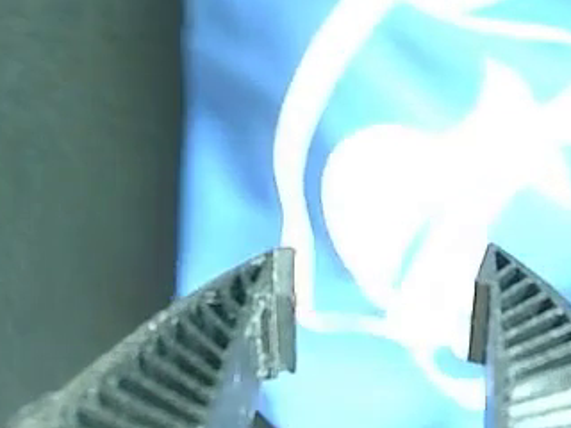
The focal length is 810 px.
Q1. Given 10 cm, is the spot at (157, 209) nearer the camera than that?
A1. No

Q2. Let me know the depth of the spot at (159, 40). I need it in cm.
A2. 25.8 cm

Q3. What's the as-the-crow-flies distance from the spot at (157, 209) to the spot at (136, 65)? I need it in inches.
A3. 1.8 in

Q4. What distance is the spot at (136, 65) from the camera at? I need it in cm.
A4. 26.1 cm

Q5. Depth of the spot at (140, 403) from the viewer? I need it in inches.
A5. 3.7 in

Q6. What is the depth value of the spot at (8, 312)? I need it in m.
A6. 0.277 m

